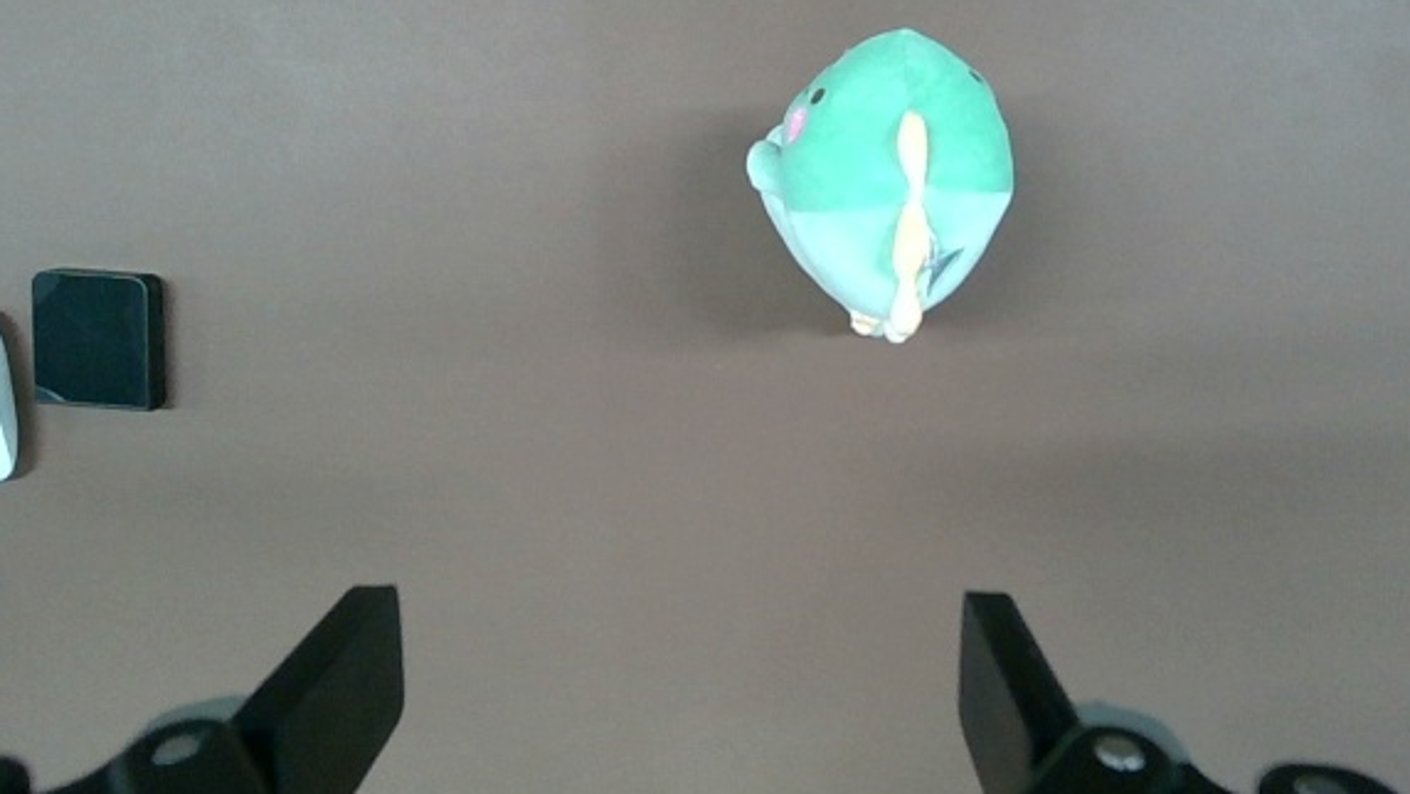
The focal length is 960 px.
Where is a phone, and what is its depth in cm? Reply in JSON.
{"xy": [97, 339], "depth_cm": 57.8}
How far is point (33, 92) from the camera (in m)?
0.574
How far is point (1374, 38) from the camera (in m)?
0.554
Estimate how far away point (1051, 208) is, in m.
0.569
